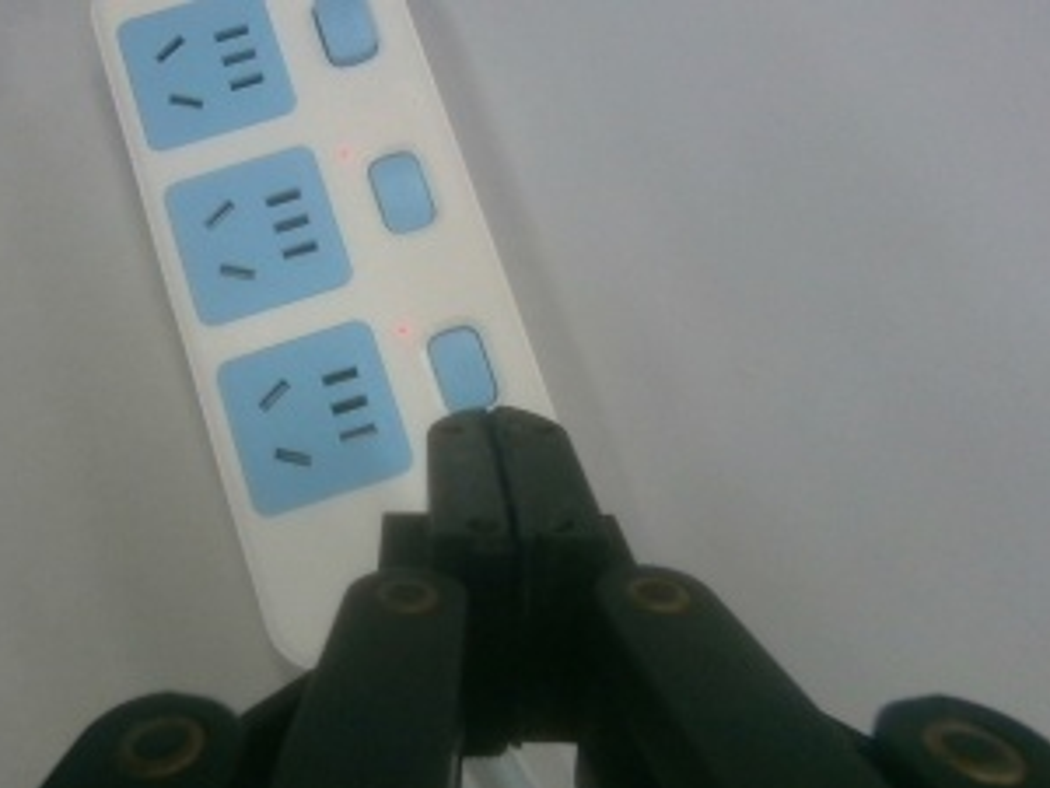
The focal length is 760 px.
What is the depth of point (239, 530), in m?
0.155
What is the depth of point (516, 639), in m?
0.082
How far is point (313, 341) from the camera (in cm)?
16.1
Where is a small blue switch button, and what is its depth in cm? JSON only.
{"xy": [400, 183], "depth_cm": 16.7}
